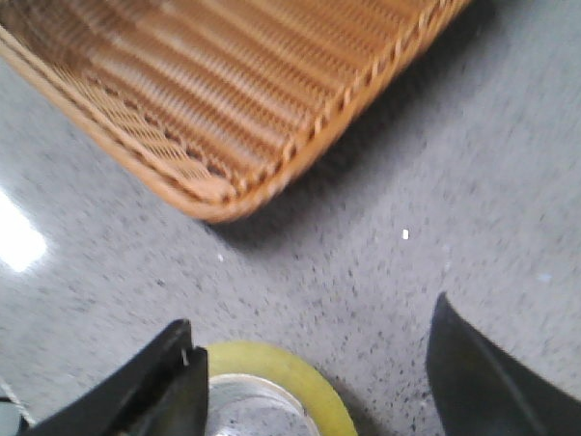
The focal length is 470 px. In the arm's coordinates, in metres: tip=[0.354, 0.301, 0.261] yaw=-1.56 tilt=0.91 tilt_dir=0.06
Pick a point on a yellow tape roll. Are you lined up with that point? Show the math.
Yellow tape roll: pixel (266, 362)
Where the gripper would land if lowered vertically: (331, 416)
Error right in the picture: about -0.028 m
Error up in the picture: about 0.023 m
Picture right, in the arm's axes = (cos(yaw), sin(yaw)) = (cos(-1.56), sin(-1.56)) = (0.011, -1.000)
Picture up, in the arm's axes = (-sin(yaw), cos(yaw)) = (1.000, 0.011)
Move = error right * picture right + error up * picture up = -0.028 * (0.011, -1.000) + 0.023 * (1.000, 0.011) = (0.023, 0.028) m
New position = tip + move = (0.354, 0.301) + (0.023, 0.028) = (0.377, 0.329) m
Distance to move = sqrt(0.023^2 + 0.028^2) = 0.036 m
Lined up (within 0.02 m)? 0.036 >= 0.02, so no
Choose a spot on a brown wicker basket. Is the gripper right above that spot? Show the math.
Brown wicker basket: pixel (215, 98)
Where the gripper would land if lowered vertically: (331, 416)
Error right in the picture: about -0.071 m
Error up in the picture: about 0.210 m
Picture right, in the arm's axes = (cos(yaw), sin(yaw)) = (cos(-1.56), sin(-1.56)) = (0.011, -1.000)
Picture up, in the arm's axes = (-sin(yaw), cos(yaw)) = (1.000, 0.011)
Move = error right * picture right + error up * picture up = -0.071 * (0.011, -1.000) + 0.210 * (1.000, 0.011) = (0.209, 0.073) m
New position = tip + move = (0.354, 0.301) + (0.209, 0.073) = (0.563, 0.374) m
Distance to move = sqrt(0.209^2 + 0.073^2) = 0.221 m
Lined up (within 0.02 m)? 0.221 >= 0.02, so no
